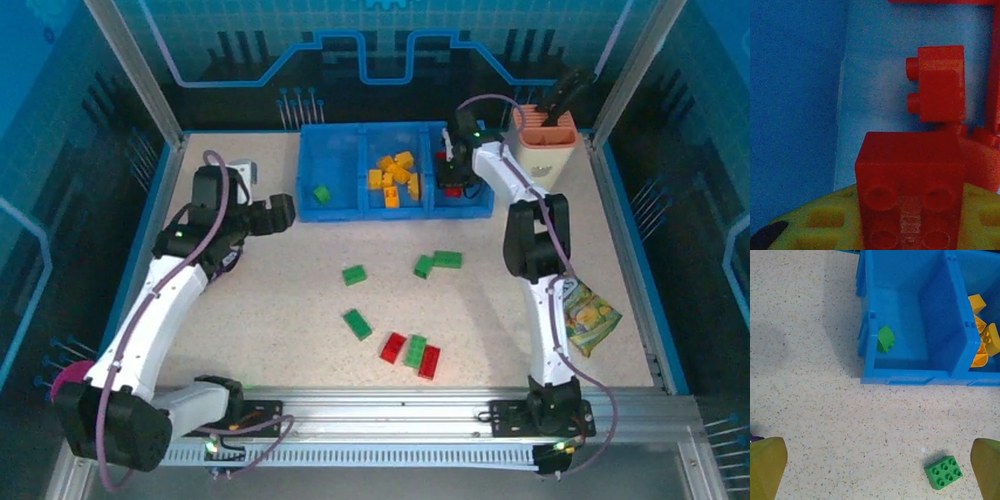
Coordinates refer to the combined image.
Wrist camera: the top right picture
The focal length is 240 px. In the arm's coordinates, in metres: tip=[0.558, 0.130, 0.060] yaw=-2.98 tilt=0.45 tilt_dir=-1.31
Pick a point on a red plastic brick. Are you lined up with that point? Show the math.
Red plastic brick: pixel (910, 196)
Spot straight below the gripper: (911, 195)
Offset right in the image ≈ 0.001 m
Offset up in the image ≈ 0.011 m
Image right, in the arm's axes = (cos(yaw), sin(yaw)) = (cos(-2.98), sin(-2.98)) = (-0.987, -0.161)
Image up, in the arm's axes = (-sin(yaw), cos(yaw)) = (0.161, -0.987)
Move = offset right × image right + offset up × image up = 0.001 × (-0.987, -0.161) + 0.011 × (0.161, -0.987) = (0.001, -0.011) m
Goal = tip + move = (0.558, 0.130) + (0.001, -0.011) = (0.559, 0.119) m
Length of the move = √(0.001² + (-0.011)²) = 0.011 m
Lined up (within 0.02 m)? 0.011 < 0.02, so yes
